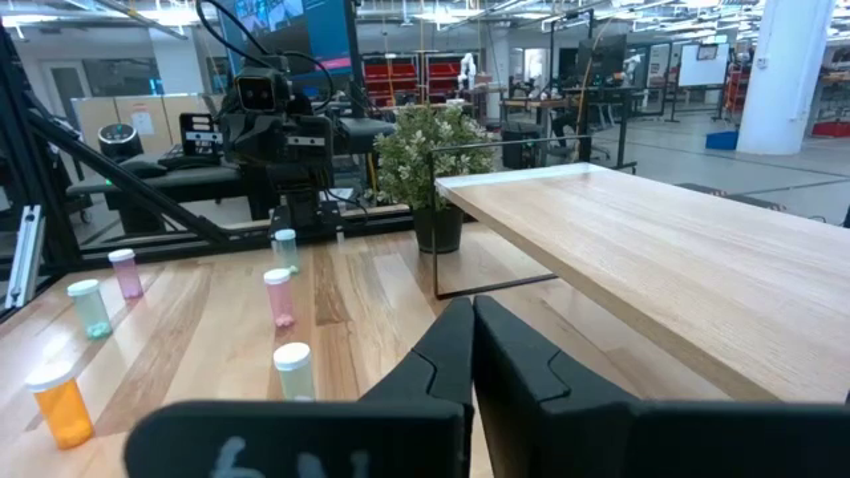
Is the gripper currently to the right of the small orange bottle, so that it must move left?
Yes
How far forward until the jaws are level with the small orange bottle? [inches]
6.4 in
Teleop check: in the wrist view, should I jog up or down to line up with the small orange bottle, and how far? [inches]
5.9 in down
